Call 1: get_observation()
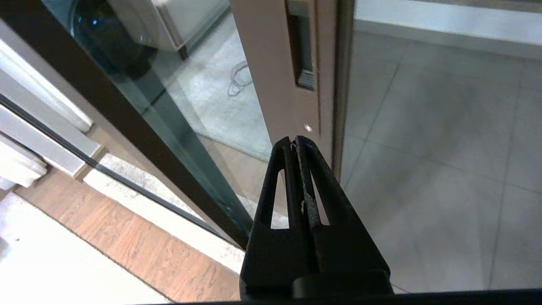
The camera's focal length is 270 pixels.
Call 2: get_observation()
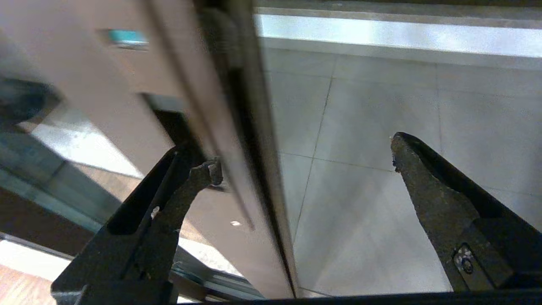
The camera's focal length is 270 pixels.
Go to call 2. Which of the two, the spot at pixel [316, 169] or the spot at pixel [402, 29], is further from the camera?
the spot at pixel [402, 29]

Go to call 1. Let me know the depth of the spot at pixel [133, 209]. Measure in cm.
143 cm

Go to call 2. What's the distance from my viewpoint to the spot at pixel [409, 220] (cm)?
120 cm

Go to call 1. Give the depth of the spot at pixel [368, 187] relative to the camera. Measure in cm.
132 cm

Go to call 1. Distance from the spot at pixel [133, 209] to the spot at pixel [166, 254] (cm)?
34 cm

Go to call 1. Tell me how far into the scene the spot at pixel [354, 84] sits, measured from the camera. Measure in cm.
168 cm

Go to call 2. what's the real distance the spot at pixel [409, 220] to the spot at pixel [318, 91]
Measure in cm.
92 cm

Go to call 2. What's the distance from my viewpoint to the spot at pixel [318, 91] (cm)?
172 cm

